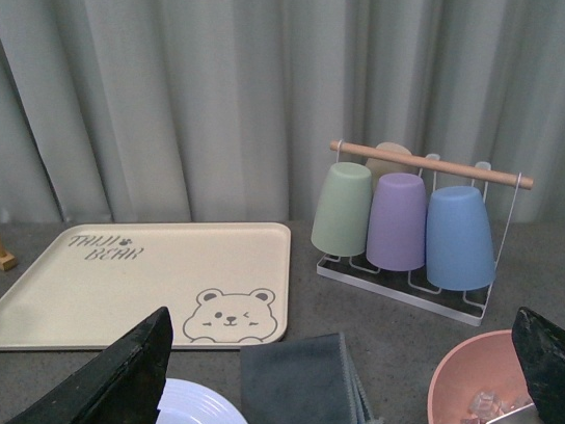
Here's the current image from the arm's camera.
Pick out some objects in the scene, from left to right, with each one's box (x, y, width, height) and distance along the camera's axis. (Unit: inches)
- green cup: [311, 162, 62, 95]; 20.8 in
- cup drying rack: [317, 141, 216, 185]; 22.0 in
- purple cup: [366, 173, 61, 98]; 19.3 in
- blue cup: [426, 186, 69, 105]; 18.2 in
- clear ice cube: [468, 391, 35, 30]; 14.3 in

